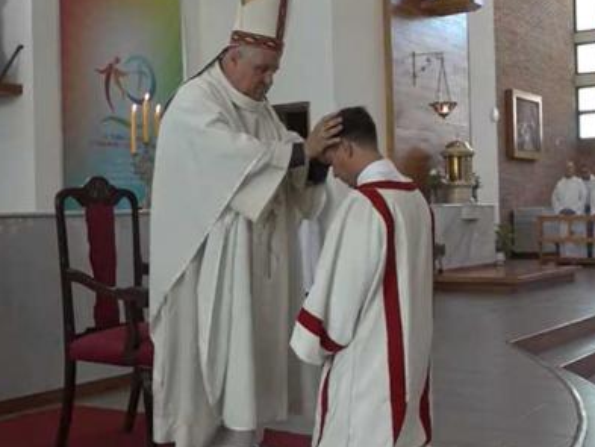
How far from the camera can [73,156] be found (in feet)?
28.1

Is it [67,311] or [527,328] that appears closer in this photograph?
[67,311]

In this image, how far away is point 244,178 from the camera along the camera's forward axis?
9.87 feet

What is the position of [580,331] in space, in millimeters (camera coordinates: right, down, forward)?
(2220, 842, 7138)

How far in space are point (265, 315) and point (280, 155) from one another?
0.59 metres

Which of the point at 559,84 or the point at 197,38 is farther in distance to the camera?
the point at 559,84

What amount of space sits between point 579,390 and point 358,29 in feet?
21.6

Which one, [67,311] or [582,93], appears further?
[582,93]

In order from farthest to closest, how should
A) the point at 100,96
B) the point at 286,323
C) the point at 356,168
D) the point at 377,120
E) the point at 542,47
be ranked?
the point at 542,47 → the point at 377,120 → the point at 100,96 → the point at 286,323 → the point at 356,168

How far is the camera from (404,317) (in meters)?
2.61

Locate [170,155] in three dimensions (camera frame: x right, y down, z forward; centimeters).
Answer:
(-44, -24, 315)

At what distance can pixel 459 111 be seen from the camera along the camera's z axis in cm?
1281

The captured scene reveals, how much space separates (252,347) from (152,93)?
267 inches

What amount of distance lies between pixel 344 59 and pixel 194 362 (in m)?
7.66

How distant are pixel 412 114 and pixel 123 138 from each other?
4.14m

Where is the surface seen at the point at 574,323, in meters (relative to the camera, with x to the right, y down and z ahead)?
(2.15, 0.78, 7.08)

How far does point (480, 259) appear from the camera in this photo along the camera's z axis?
39.0ft

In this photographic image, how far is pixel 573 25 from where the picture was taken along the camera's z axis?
19.1m

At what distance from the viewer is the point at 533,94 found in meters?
16.7

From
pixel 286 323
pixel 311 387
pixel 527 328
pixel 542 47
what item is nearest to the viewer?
pixel 286 323

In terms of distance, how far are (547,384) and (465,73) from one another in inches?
345

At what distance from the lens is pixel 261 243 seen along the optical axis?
316cm

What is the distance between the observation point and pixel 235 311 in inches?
120
